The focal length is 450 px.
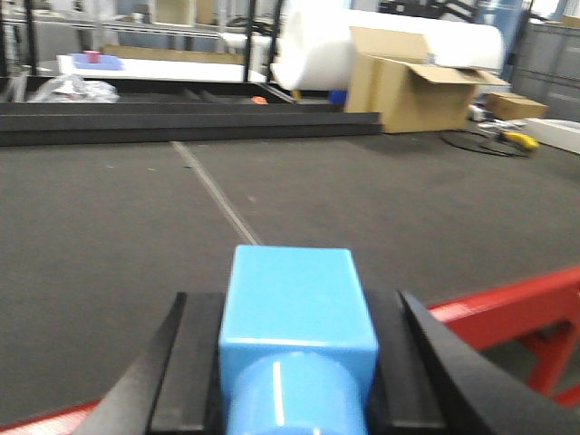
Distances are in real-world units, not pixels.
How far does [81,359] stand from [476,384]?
1.876 feet

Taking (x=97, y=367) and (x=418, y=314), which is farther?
(x=97, y=367)

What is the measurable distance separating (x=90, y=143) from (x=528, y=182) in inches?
49.05

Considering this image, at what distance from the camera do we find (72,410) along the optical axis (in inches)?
16.01

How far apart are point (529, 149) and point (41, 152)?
157.8cm

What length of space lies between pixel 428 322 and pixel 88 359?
54.9 centimetres

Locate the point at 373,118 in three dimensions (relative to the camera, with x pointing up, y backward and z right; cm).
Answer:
(29.9, -158.0, 29.7)

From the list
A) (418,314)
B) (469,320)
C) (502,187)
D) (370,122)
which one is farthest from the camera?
(370,122)

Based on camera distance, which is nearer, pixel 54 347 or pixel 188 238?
pixel 54 347

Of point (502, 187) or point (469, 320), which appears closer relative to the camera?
point (469, 320)

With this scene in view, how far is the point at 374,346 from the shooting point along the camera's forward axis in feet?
0.282

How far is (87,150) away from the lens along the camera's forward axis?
1182 mm

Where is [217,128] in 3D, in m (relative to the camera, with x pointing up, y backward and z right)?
(0.227, -1.361, -0.215)

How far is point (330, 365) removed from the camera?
0.083 metres

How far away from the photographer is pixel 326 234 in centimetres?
90.3

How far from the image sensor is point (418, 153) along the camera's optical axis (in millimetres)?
1489

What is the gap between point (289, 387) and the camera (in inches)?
3.05

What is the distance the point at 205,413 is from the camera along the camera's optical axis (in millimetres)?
76

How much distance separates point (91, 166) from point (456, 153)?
3.742ft

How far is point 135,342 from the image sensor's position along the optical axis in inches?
22.93

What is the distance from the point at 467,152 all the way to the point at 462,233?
0.669 m

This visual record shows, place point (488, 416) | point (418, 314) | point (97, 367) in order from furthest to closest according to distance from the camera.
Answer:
point (97, 367) > point (418, 314) > point (488, 416)

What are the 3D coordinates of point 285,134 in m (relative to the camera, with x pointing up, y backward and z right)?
(0.224, -1.461, -0.014)
